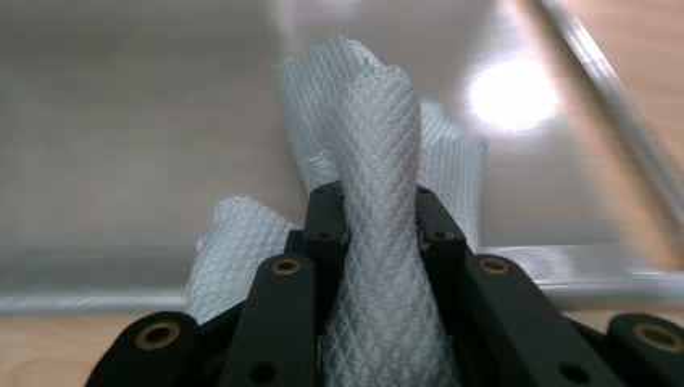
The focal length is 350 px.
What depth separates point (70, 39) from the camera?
20.7cm

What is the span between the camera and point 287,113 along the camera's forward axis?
0.138 m

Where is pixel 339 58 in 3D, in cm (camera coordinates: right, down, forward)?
(-0.1, -4.4, 11.5)

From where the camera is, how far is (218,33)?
0.684 feet

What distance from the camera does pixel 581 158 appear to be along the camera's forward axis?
15.5 cm

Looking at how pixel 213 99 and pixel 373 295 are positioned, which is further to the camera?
pixel 213 99

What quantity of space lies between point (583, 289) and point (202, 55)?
0.211 metres

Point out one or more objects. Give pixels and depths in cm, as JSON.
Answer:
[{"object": "white waffle cloth", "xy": [379, 145], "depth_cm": 9.0}]

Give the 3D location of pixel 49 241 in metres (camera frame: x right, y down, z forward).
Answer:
(-0.113, 0.019, 0.135)

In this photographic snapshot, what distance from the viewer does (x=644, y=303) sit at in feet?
0.389

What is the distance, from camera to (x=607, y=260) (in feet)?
0.422

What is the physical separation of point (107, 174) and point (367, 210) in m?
0.128

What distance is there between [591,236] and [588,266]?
0.014 m

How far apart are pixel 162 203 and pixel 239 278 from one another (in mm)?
71

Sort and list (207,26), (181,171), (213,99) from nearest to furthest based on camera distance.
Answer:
(181,171) → (213,99) → (207,26)

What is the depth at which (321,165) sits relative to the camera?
113 millimetres

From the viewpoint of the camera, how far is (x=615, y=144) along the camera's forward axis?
0.522ft

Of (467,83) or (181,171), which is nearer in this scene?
(181,171)
